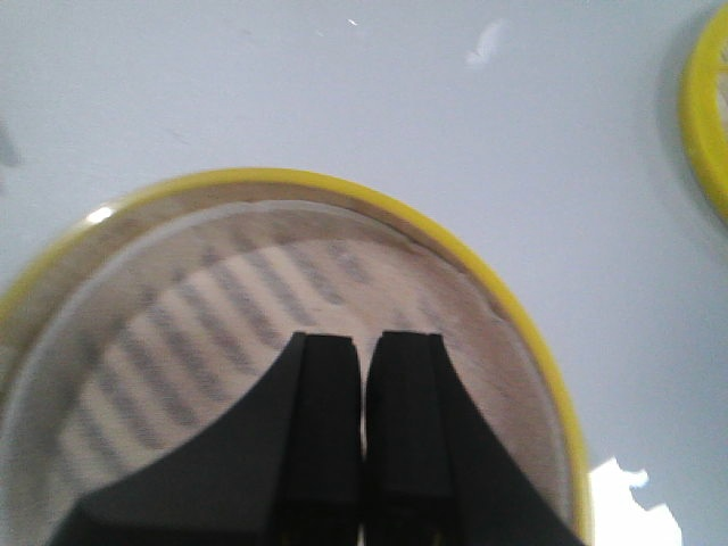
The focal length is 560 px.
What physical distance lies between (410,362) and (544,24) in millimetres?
353

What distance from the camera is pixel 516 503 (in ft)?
0.23

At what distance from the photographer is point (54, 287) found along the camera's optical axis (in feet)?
0.69

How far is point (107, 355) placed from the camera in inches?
8.57

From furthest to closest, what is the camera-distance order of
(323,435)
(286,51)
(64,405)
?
(286,51) → (64,405) → (323,435)

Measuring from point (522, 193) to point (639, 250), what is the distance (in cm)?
7.7

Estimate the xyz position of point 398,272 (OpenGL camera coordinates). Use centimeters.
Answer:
(1.5, -1.1, -24.4)

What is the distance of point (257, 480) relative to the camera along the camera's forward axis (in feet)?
0.23

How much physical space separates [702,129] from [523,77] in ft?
0.37

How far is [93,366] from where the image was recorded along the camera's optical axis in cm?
21.5

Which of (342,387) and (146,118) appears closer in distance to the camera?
(342,387)

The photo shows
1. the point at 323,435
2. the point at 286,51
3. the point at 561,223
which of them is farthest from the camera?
the point at 286,51

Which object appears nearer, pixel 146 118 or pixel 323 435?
pixel 323 435

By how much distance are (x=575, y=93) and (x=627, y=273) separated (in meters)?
0.12

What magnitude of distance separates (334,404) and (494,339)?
15.2 cm

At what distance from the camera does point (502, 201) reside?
0.35m

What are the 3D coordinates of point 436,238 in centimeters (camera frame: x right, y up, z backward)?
(3.0, 0.4, -23.6)

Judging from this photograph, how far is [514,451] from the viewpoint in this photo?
0.22 metres

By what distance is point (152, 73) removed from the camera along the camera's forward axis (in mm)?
368

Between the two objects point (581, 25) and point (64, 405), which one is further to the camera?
point (581, 25)

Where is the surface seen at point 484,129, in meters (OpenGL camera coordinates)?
(0.077, 0.077, -0.363)

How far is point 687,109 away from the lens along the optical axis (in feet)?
1.16

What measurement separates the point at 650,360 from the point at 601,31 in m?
0.22
